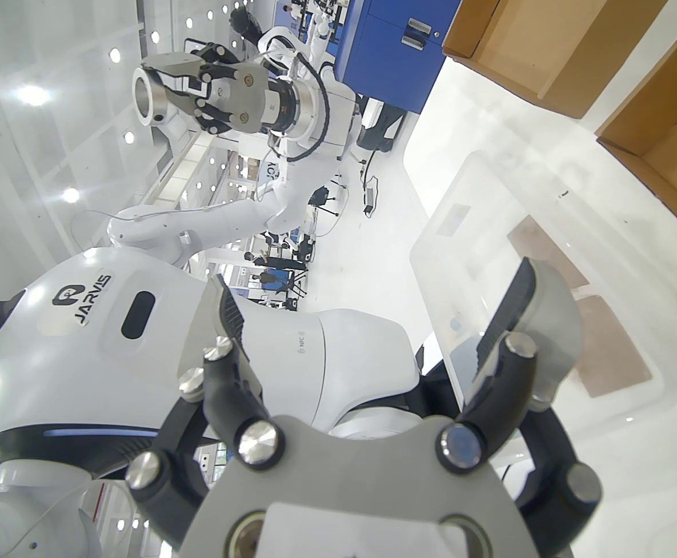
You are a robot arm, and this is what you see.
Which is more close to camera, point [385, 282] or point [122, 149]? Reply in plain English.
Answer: Comparing how far point [385, 282] and point [122, 149] are from the camera, the nearer is point [385, 282].
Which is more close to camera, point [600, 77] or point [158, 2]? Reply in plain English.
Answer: Comparing how far point [600, 77] and point [158, 2] are from the camera, the nearer is point [600, 77].
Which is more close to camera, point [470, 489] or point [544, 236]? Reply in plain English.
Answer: Comparing how far point [470, 489] and point [544, 236] are from the camera, the nearer is point [470, 489].
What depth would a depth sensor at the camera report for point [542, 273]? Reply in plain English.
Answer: The range from the camera to point [542, 273] is 84mm.
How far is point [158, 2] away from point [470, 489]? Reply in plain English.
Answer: Point [470, 489] lies at a distance from point [158, 2] of about 6121mm.
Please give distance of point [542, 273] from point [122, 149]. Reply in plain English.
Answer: Measured in 3D, the distance from point [542, 273] to point [122, 149] is 5805mm.
